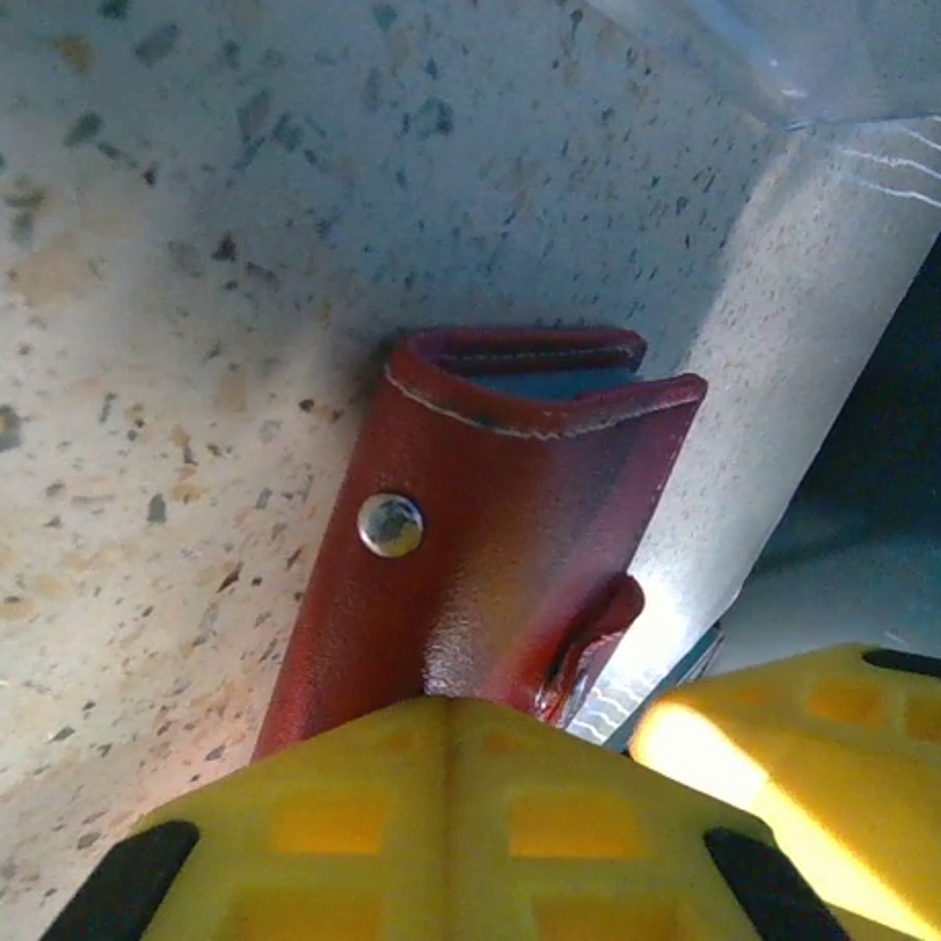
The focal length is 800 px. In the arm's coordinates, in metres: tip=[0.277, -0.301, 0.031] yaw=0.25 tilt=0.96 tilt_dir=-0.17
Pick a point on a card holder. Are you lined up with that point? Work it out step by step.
Card holder: at (488, 542)
Spot straight below the gripper: (317, 642)
Gap right in the image ~ 0.011 m
Gap up in the image ~ 0.024 m
Image right, in the arm's axes = (cos(yaw), sin(yaw)) = (cos(0.25), sin(0.25)) = (0.969, 0.247)
Image up, in the arm's axes = (-sin(yaw), cos(yaw)) = (-0.247, 0.969)
Move = gap right * image right + gap up * image up = 0.011 * (0.969, 0.247) + 0.024 * (-0.247, 0.969) = (0.005, 0.026) m
Goal = tip + move = (0.277, -0.301) + (0.005, 0.026) = (0.282, -0.275) m
Length of the move = sqrt(0.005**2 + 0.026**2) = 0.026 m
Lined up (within 0.02 m)? 0.026 >= 0.02, so no
